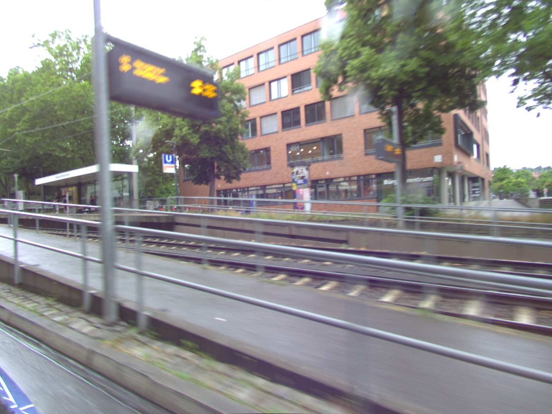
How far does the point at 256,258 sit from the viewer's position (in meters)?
10.1

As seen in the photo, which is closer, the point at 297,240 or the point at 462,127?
the point at 297,240

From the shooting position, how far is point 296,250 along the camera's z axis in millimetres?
11787

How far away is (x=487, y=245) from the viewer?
9.45 m

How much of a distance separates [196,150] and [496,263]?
20.2m

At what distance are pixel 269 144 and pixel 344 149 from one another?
8.29m

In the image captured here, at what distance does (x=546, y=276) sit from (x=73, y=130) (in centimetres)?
3379

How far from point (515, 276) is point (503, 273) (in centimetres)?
24

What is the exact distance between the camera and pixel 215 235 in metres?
15.7

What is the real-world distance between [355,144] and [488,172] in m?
26.3

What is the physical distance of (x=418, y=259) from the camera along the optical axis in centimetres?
944

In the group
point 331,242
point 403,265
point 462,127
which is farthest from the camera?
point 462,127

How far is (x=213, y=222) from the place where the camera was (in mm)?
15653

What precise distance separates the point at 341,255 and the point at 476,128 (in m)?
36.6

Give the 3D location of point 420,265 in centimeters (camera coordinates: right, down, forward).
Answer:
(336, 132, 804)

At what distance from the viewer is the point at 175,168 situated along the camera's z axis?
19854 millimetres

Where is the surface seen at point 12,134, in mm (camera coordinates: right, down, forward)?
(-24342, -6485, 31441)

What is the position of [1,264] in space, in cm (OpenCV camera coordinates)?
(-501, 102, 622)

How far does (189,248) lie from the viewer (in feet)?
40.9

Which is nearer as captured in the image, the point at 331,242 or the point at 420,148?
the point at 331,242

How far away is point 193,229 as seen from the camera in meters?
16.5

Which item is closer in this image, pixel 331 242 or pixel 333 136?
pixel 331 242

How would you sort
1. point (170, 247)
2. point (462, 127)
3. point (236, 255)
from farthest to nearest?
point (462, 127)
point (170, 247)
point (236, 255)
